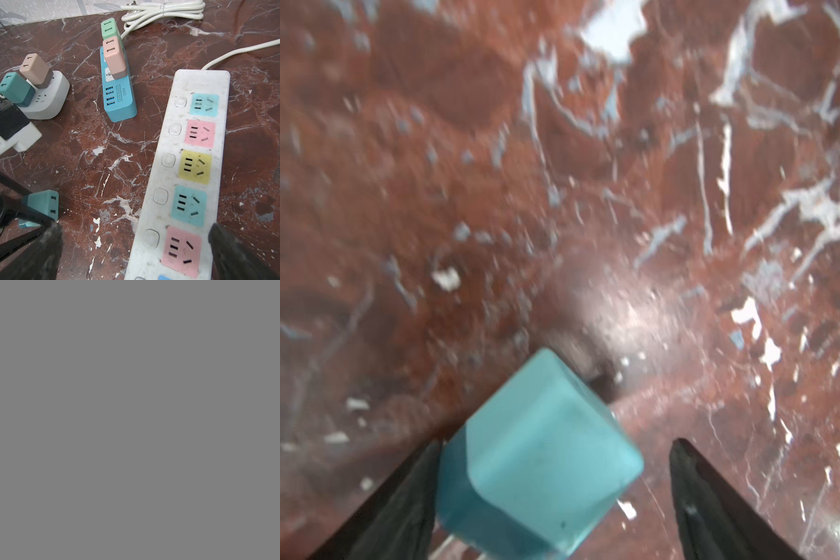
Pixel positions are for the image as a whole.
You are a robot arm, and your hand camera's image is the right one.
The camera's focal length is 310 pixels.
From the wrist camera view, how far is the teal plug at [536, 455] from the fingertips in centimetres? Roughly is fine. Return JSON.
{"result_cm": 2}

